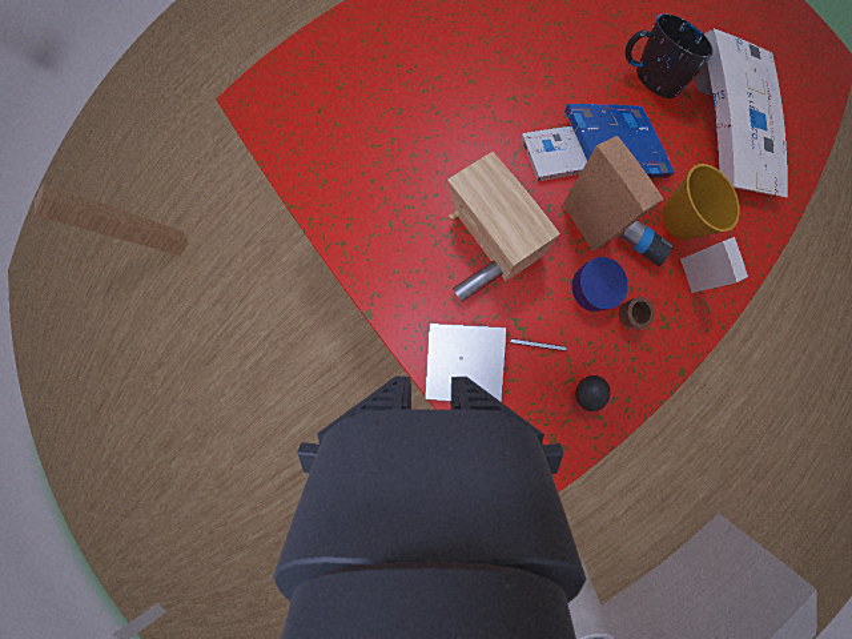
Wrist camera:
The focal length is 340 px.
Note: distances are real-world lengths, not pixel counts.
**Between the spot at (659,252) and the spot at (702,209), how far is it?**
Around 107 mm.

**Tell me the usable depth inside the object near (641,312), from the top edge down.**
Around 28 mm.

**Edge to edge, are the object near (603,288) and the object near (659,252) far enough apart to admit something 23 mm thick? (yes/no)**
Yes.

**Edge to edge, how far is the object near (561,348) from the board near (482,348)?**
Around 6 mm.

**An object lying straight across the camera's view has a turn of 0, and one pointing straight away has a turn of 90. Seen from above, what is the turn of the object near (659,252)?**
Around 31 deg.

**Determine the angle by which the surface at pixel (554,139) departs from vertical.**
Around 90 deg.

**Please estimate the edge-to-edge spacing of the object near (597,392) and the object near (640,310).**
Around 65 mm.

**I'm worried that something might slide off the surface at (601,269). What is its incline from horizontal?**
Around 0 deg.

